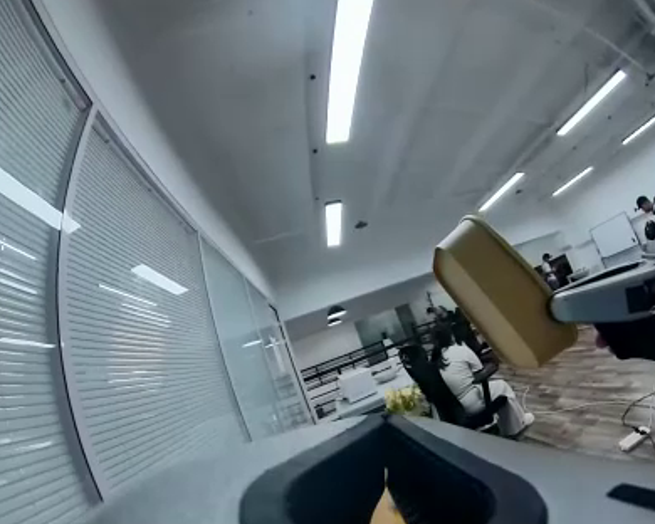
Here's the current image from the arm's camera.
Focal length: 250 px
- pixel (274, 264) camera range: 5.22 m
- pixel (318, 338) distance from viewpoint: 5.87 m
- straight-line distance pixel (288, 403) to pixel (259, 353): 0.85 m
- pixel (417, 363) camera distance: 1.70 m
